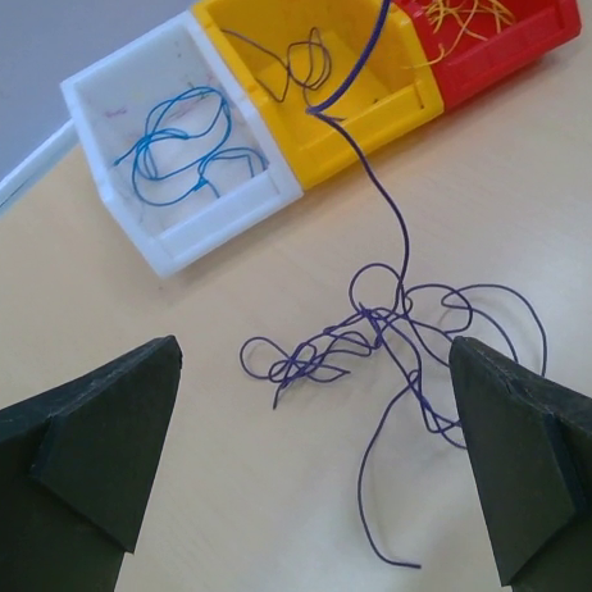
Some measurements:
Q1. Any idea how wide the white bin @ (x=112, y=98) is? Report lengths in centimetres. Reply in plain English.
A1. 11.9 centimeters

Q2. Seen from the camera, which is farther off, the yellow bin @ (x=394, y=98) or the white bin @ (x=112, y=98)? Reply in plain English.
A2. It's the white bin.

Q3. Give the depth of the red bin @ (x=541, y=3) relative to the camera. Report lengths in centimetres. Reply in plain English.
A3. Close to 37.5 centimeters.

